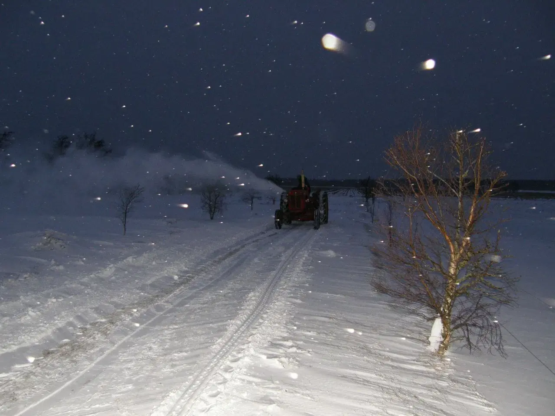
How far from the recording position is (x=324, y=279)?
1255 centimetres

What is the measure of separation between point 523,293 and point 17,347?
49.1ft

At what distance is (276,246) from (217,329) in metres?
11.0

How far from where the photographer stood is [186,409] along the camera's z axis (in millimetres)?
4539

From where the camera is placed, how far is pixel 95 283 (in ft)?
34.5

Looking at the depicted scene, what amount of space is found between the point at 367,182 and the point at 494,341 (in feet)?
126

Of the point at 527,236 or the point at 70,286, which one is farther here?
the point at 527,236

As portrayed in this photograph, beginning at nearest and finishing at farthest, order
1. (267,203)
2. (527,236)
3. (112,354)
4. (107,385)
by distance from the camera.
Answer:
(107,385)
(112,354)
(527,236)
(267,203)

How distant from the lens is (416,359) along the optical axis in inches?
274

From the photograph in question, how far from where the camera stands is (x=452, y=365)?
6.98m

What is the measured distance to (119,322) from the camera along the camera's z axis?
768cm

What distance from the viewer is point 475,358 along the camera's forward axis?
7.54 m

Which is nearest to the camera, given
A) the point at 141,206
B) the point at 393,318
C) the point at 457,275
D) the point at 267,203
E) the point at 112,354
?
the point at 112,354

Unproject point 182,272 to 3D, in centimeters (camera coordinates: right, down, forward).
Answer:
(-302, 204, 1248)

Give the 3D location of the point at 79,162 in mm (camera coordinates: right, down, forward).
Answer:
(-19636, -4505, 39094)

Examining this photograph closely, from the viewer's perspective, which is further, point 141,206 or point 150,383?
point 141,206

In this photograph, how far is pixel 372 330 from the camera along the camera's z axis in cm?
823

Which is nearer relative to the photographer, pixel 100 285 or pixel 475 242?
pixel 475 242

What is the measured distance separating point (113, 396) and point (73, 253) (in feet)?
39.4

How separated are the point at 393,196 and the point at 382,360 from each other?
9.59ft

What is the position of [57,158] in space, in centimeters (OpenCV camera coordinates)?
(-2212, -495, 3953)

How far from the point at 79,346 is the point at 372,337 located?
17.5 ft

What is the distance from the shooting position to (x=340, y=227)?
2830 cm
